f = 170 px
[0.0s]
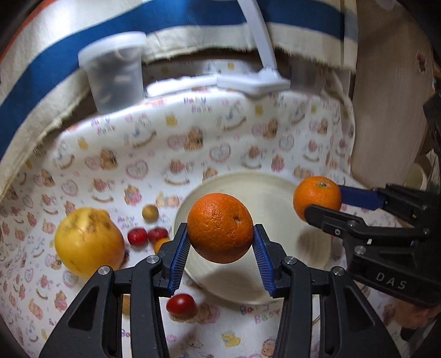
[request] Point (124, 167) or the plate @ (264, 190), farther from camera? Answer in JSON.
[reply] {"estimate": "plate @ (264, 190)"}
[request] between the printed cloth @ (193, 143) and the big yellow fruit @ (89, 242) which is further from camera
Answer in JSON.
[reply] {"estimate": "printed cloth"}
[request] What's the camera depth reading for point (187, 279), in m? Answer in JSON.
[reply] {"estimate_m": 0.162}
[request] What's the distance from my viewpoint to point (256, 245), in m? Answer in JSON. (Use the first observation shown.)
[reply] {"estimate_m": 0.102}
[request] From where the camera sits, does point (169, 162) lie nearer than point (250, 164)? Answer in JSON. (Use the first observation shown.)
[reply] {"estimate": true}
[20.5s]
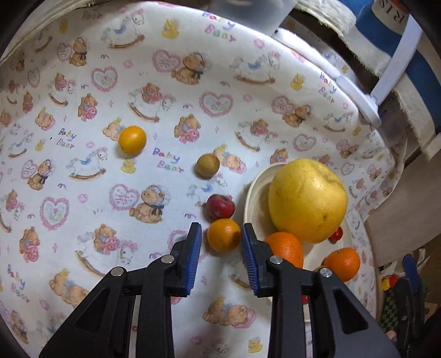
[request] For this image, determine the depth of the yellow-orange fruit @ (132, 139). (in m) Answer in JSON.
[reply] {"estimate_m": 0.143}
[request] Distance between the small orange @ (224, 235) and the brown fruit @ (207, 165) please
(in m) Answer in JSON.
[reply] {"estimate_m": 0.072}
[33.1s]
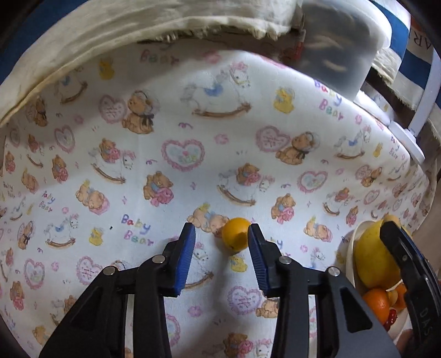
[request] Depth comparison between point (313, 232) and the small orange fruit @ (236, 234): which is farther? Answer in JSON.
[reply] {"estimate": "point (313, 232)"}
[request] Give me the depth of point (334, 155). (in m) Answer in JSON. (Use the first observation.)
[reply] {"estimate_m": 0.345}
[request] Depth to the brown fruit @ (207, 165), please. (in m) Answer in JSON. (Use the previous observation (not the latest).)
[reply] {"estimate_m": 0.167}
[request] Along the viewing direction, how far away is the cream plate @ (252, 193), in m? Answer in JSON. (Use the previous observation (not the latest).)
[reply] {"estimate_m": 0.165}
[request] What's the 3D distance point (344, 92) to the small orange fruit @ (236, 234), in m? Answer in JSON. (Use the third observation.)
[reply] {"estimate_m": 0.162}
